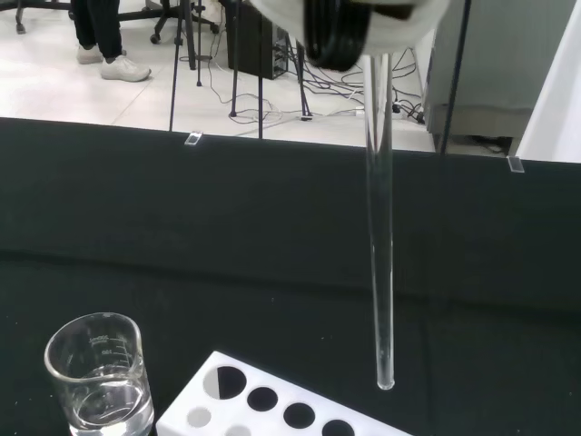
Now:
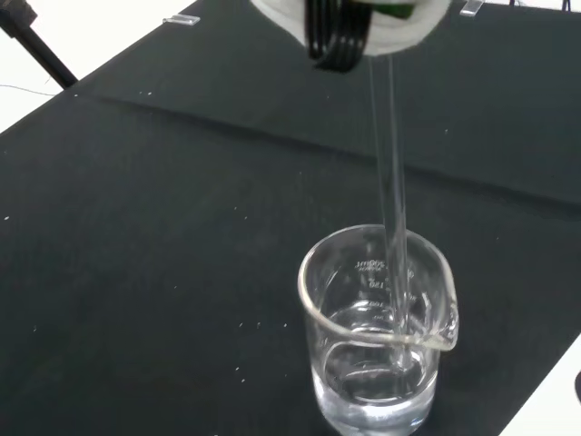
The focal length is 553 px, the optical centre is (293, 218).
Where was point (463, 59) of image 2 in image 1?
[184, 181]
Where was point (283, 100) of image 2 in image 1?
[43, 224]
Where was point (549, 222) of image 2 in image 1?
[234, 290]
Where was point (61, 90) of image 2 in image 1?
out of view
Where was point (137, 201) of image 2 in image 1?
out of view
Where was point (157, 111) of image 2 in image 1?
out of view
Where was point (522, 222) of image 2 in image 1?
[217, 294]
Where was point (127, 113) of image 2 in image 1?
out of view
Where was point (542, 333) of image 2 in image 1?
hidden
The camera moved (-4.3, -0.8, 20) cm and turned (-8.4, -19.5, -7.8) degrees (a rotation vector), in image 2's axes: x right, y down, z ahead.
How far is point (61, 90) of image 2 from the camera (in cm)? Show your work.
Match in image 1: out of view, so can't triangulate
Estimated depth ≈ 61.2 cm
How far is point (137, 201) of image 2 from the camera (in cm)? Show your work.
Match in image 1: out of view, so can't triangulate
Estimated depth ≈ 44.7 cm
